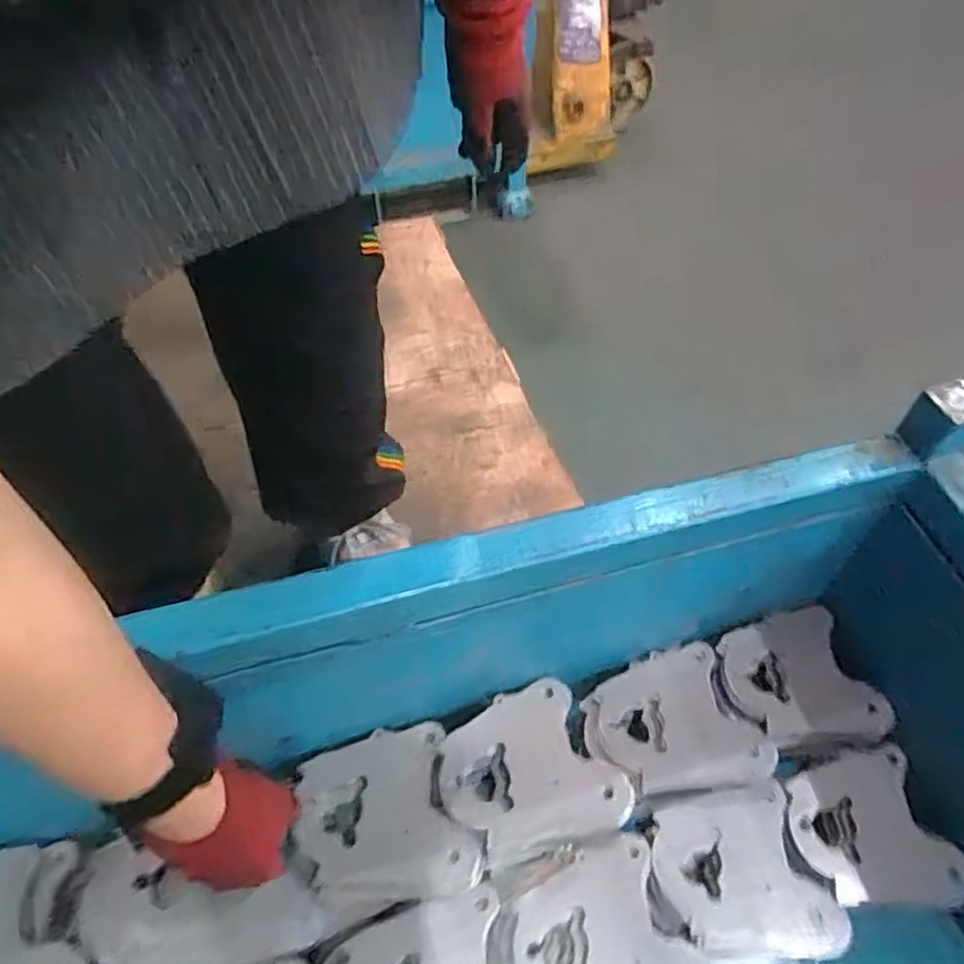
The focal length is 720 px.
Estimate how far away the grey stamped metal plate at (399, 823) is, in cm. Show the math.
Edge pixels: (290, 851), (484, 851)
True size ~ 15.9 cm
Size in the image = 484 - 290 = 194 px
Depth = focal length * true size / size in the image = 720 * 15.9 / 194 = 59.0 cm
